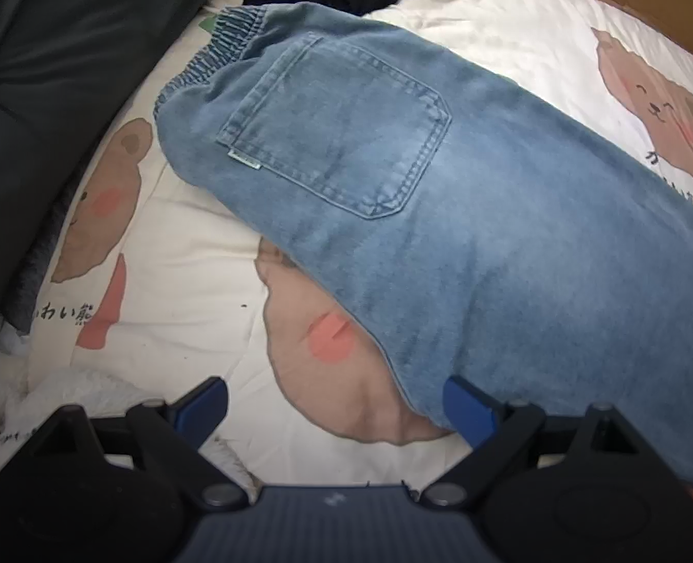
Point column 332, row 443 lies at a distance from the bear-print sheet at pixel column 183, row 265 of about 7.9 in.
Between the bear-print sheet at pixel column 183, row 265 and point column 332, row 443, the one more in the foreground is point column 332, row 443.
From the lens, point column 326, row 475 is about 9.5 in away.
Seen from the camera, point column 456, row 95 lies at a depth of 11.0 in.
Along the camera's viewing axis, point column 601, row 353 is 9.4 in out.
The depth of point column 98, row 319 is 11.8 in.
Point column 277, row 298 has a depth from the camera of 11.7 in.
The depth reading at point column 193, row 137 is 10.5 in.
